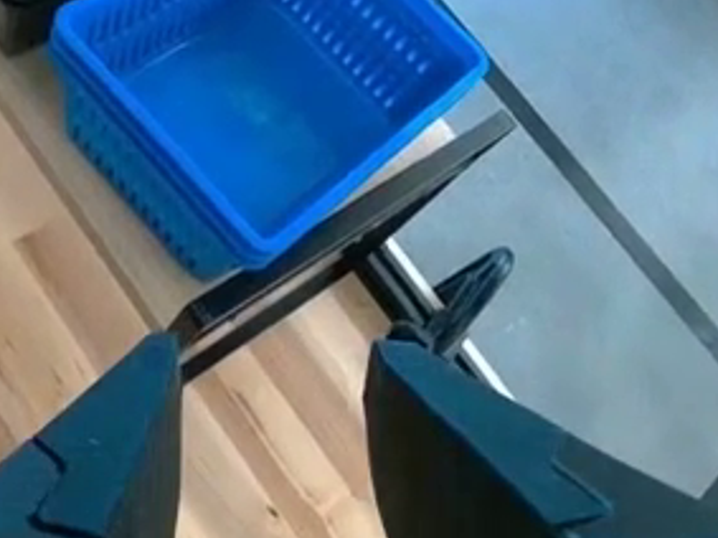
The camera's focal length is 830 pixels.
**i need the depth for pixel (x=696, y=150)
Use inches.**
91.7 inches

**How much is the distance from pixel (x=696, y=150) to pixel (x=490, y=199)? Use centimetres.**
73.3 centimetres

